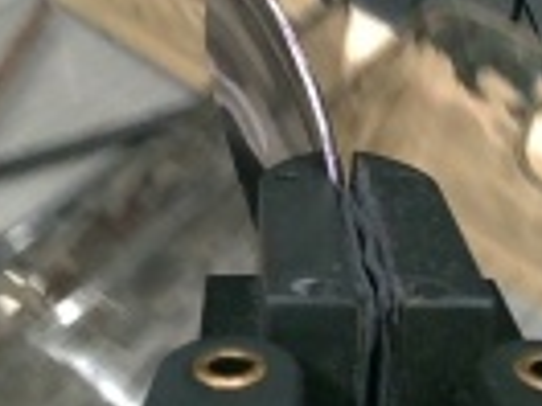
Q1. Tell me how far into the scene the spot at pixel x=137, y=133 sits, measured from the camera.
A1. About 0.308 m.

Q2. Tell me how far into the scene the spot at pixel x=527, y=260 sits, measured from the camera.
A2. About 0.274 m.

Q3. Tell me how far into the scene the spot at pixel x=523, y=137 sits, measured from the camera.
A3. About 0.253 m.

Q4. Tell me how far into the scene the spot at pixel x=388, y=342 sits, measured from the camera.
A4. About 0.076 m.

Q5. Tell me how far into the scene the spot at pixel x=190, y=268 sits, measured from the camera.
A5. About 0.272 m.

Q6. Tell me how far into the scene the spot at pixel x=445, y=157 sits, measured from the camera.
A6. About 0.278 m.

